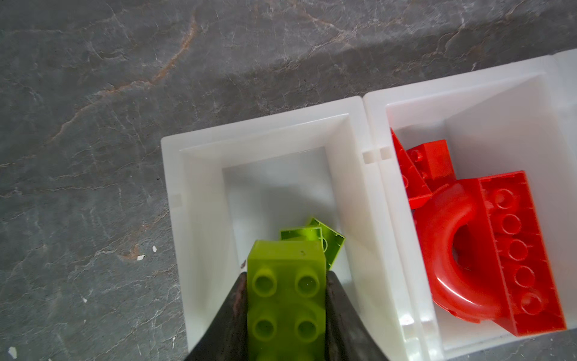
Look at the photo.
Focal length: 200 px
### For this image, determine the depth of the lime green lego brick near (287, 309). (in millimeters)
76mm

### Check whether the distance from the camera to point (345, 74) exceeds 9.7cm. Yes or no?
yes

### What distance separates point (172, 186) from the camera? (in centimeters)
11.3cm

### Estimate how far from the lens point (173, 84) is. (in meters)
0.201m

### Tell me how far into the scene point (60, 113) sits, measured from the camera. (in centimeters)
19.8cm

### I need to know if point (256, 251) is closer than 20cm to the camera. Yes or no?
yes

